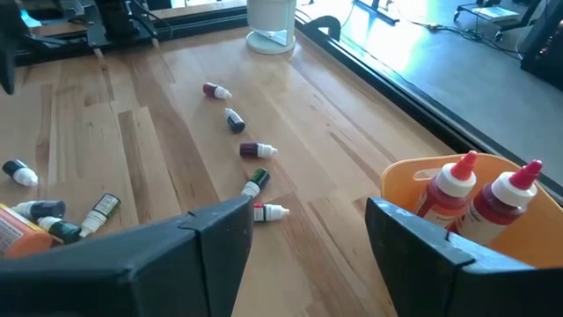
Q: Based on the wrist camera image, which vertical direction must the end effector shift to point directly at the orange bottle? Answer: down
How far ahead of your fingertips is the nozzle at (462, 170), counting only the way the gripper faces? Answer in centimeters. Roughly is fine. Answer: 12 centimeters
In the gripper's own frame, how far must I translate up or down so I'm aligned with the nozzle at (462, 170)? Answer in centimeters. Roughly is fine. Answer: down: 4 centimeters
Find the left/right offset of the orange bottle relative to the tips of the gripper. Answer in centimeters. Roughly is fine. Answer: left: 25 centimeters
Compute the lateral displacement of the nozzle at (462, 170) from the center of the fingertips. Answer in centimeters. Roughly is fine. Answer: right: 13 centimeters
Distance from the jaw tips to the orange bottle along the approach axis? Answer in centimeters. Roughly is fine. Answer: 12 centimeters
